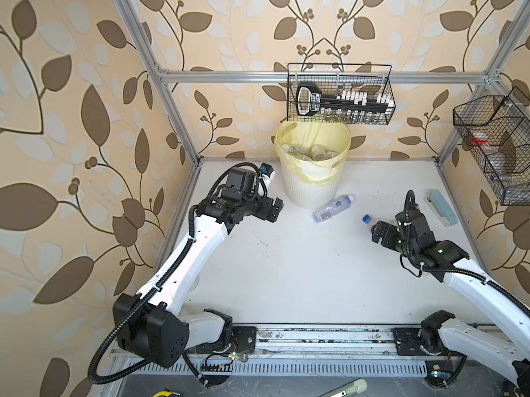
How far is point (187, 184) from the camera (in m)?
1.20
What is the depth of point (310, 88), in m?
0.82
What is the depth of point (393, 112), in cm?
85.7
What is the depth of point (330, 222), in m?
1.00
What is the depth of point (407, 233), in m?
0.62
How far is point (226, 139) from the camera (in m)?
1.17
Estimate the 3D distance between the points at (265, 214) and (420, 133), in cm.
81.4
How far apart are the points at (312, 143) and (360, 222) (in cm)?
37.3
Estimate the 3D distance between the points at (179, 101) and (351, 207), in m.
0.81
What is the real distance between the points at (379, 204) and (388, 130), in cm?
33.3
